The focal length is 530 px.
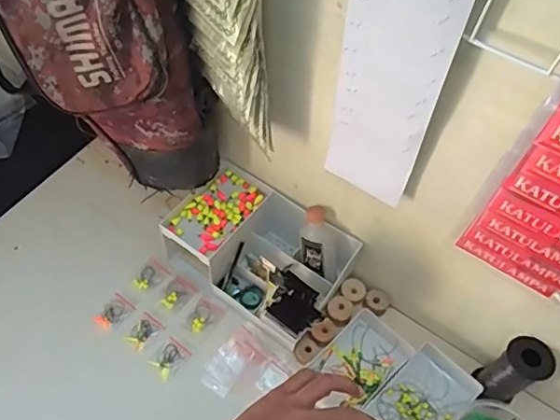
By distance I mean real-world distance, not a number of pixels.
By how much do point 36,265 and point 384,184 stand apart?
1.728 ft

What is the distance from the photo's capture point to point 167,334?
0.707 m

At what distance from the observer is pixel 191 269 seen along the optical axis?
0.758 meters

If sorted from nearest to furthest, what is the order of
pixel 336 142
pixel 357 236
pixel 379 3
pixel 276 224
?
pixel 379 3, pixel 336 142, pixel 357 236, pixel 276 224

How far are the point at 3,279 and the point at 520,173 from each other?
68.0cm

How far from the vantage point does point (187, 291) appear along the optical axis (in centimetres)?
74.3

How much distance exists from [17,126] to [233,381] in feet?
1.918

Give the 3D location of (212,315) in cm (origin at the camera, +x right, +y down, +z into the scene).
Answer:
(-9.4, 14.5, 72.1)

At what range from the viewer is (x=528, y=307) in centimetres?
59.2

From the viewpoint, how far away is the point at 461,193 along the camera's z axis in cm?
53.8

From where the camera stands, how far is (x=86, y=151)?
88.1cm

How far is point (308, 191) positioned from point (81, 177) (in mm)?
388

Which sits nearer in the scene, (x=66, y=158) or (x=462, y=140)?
(x=462, y=140)

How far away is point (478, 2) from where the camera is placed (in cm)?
39.4

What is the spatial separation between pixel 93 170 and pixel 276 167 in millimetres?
338

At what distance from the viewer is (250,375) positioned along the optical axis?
26.89 inches

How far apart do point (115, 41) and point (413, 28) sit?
0.278 meters

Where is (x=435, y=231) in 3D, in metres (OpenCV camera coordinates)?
(0.165, 0.024, 0.601)

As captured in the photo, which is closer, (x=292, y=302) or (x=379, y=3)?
(x=379, y=3)

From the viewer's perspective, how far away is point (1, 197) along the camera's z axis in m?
0.789

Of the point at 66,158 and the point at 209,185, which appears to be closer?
the point at 209,185

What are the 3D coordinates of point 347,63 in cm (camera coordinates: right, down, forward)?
(5.9, -13.1, 49.0)

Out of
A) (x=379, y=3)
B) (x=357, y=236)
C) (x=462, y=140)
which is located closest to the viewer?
(x=379, y=3)
